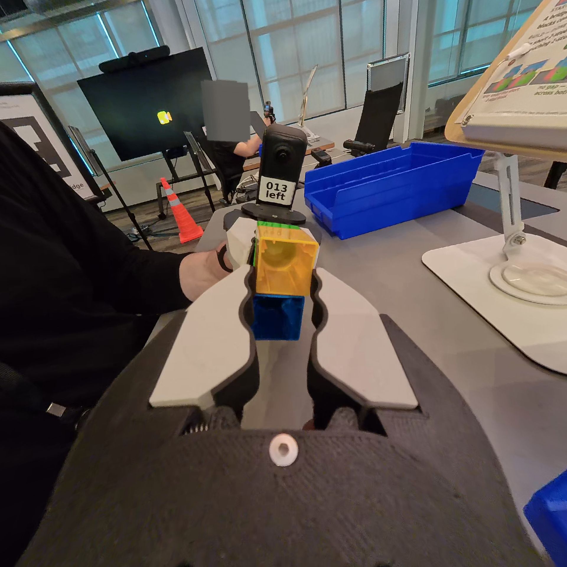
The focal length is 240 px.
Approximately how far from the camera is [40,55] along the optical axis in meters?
3.820

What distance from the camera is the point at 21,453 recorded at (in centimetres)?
20.4

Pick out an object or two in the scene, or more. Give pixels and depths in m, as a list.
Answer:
- tilted instruction board (521,77): 0.246 m
- blue block (277,317): 0.144 m
- grey table (398,276): 0.351 m

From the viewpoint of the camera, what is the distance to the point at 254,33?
3.924 metres

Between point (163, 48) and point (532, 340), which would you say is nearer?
point (532, 340)

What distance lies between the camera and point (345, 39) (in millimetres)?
4046

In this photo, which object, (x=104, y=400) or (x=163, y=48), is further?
(x=163, y=48)

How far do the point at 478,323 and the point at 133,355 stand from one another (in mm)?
433

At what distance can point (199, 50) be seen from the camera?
3.026 meters

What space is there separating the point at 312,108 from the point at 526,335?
549.1 centimetres

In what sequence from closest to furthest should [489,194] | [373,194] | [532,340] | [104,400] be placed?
[104,400], [532,340], [373,194], [489,194]

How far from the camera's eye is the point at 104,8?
3584 millimetres

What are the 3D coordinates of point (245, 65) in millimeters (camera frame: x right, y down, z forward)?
(-658, -3780, 4123)

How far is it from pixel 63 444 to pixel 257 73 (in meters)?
5.540

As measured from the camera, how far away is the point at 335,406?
7.2 centimetres

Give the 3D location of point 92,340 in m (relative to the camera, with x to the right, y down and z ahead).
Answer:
(-0.236, 0.071, 0.294)

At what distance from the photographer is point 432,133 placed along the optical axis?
4590mm

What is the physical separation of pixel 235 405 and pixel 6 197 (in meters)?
0.358
